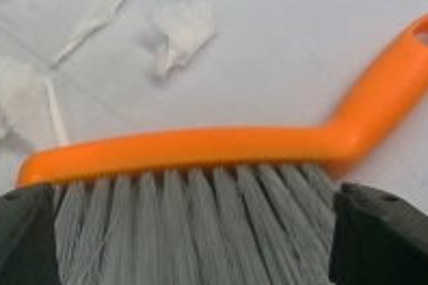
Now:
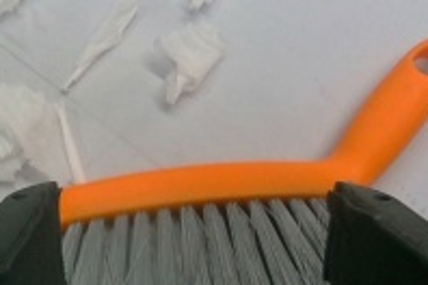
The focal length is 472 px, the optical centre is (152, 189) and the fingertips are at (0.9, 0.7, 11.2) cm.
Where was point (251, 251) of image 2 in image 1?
[238, 215]
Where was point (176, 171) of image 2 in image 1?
[161, 135]
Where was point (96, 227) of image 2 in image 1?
[75, 190]
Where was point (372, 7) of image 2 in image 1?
out of view
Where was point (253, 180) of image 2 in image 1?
[243, 145]
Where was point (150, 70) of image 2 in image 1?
[141, 45]
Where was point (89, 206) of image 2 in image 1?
[70, 168]
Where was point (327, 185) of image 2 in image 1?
[320, 150]
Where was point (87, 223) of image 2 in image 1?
[66, 185]
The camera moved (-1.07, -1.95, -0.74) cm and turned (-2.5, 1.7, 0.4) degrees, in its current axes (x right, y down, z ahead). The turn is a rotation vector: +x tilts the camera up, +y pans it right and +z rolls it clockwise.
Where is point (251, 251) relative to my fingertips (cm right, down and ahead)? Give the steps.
In image 1: (238, 215)
Lens distortion: small
Without the rotation = (238, 215) rotated by (2.5, -1.7, -0.4) degrees = (224, 194)
Shift in y = 194 - 251 = -57 px
Pixels from centre = 194 - 189 = 5 px
Depth = (focal length × move down - pixels from centre × move ahead) / shift = (472 × (-1.95) - 5 × (-0.74)) / (-57) = (-920.4 - (-3.7)) / (-57) = -916.7 / (-57) = 16.1 cm
Right of the camera = (x - centre x) × depth / focal length = (251 - 152) × 16.1 / 472 = 3.4 cm
Down from the camera = (y - centre y) × depth / focal length = (251 - 189) × 16.1 / 472 = 2.1 cm
Offset = (right, down, depth) - fingertips = (3.4, 2.1, 16.1) - (0.9, 0.7, 11.2) = (2.5, 1.4, 4.9) cm
Between the fingers? no
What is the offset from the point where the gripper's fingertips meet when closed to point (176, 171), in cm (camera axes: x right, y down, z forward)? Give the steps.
In image 1: (161, 135)
Lens distortion: small
Without the rotation = (161, 135) rotated by (2.5, -1.7, -0.4) degrees = (147, 114)
Shift in y = 114 - 171 = -57 px
Pixels from centre = 114 - 189 = -75 px
Depth = (focal length × move down - pixels from centre × move ahead) / shift = (472 × (-1.95) - (-75) × (-0.74)) / (-57) = (-920.4 - 55.5) / (-57) = -975.9 / (-57) = 17.1 cm
Right of the camera = (x - centre x) × depth / focal length = (176 - 152) × 17.1 / 472 = 0.9 cm
Down from the camera = (y - centre y) × depth / focal length = (171 - 189) × 17.1 / 472 = -0.7 cm
Offset = (right, down, depth) - fingertips = (0.9, -0.7, 17.1) - (0.9, 0.7, 11.2) = (0.0, -1.4, 5.9) cm
Between the fingers? no
